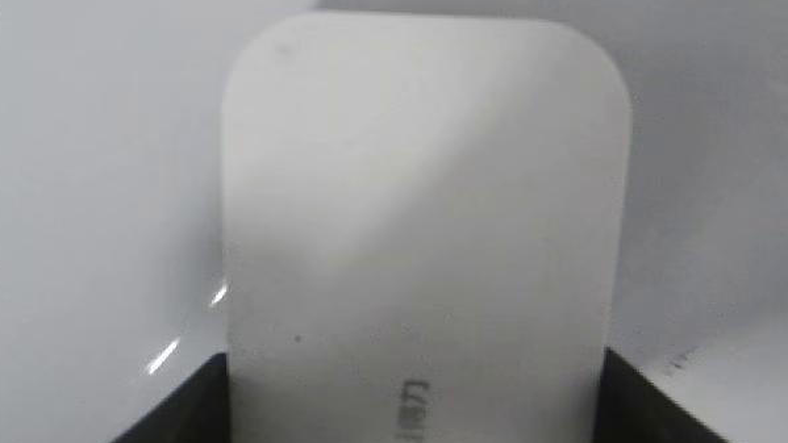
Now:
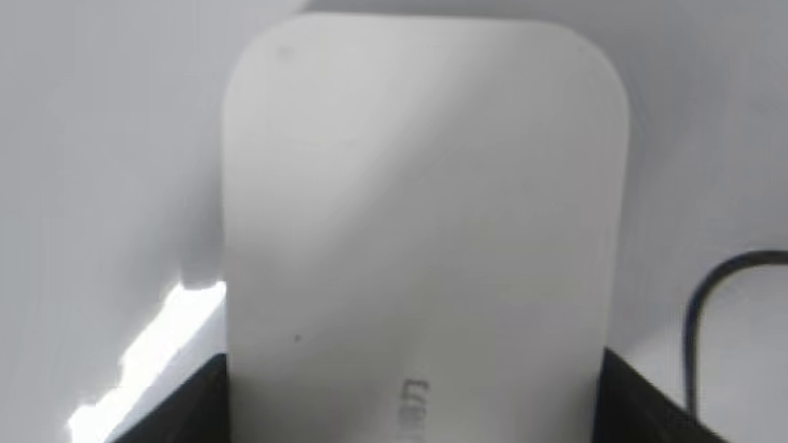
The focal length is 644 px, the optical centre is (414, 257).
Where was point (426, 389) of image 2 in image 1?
moved
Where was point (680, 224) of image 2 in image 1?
out of view
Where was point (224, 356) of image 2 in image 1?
on the gripper
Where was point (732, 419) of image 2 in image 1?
out of view
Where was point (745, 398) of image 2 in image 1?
out of view
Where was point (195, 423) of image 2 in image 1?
on the gripper
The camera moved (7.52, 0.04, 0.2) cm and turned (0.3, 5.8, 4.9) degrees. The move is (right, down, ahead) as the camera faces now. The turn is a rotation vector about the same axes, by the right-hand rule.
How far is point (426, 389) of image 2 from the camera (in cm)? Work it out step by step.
In image 1: it moved, so can't triangulate
Depth ~ 11.0 cm
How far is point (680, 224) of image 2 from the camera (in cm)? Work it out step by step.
In image 1: out of view, so can't triangulate
Depth ~ 13.7 cm
